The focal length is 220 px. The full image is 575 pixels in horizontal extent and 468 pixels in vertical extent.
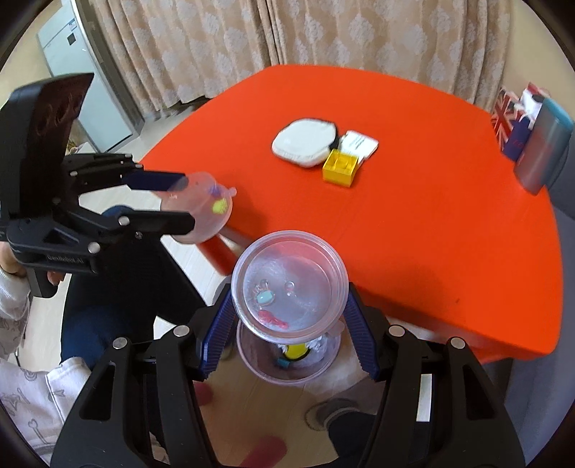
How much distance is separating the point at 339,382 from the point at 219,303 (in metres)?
0.572

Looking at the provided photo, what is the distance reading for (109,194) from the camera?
1162mm

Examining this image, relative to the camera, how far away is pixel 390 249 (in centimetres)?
18.5

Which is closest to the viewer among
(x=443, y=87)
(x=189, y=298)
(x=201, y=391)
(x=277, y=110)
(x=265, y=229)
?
(x=265, y=229)

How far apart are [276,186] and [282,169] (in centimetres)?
2.9

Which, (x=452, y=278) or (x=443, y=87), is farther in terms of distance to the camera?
(x=443, y=87)

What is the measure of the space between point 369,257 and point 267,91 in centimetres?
41.1

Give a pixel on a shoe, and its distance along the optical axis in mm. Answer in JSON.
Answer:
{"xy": [334, 414], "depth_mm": 350}

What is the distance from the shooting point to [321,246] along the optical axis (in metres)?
0.114

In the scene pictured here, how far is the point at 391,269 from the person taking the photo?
17.6cm

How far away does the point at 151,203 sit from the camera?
3.258 ft

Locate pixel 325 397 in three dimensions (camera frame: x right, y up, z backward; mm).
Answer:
(105, -447, -474)

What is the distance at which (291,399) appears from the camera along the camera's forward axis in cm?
48.3

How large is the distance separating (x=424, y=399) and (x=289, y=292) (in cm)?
66.8

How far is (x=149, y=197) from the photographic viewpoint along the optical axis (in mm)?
1023

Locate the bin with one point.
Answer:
(259, 364)

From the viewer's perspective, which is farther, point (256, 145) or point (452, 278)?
point (256, 145)

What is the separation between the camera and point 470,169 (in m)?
0.220

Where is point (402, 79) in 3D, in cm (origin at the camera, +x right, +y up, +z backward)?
(28.4, 37.9, -39.1)
